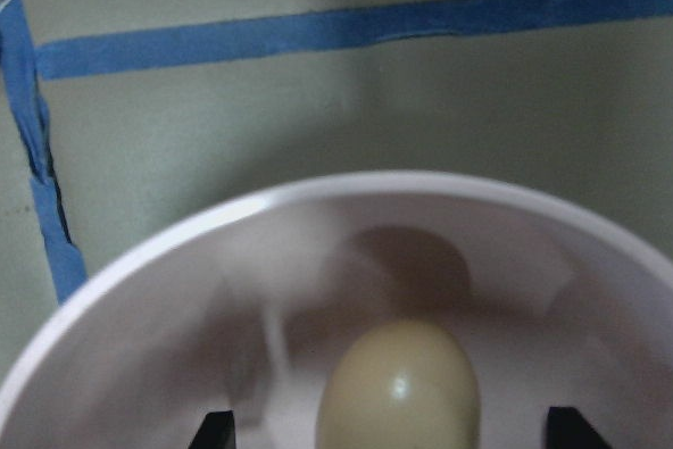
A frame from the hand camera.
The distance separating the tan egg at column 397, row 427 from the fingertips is 4.2 cm.
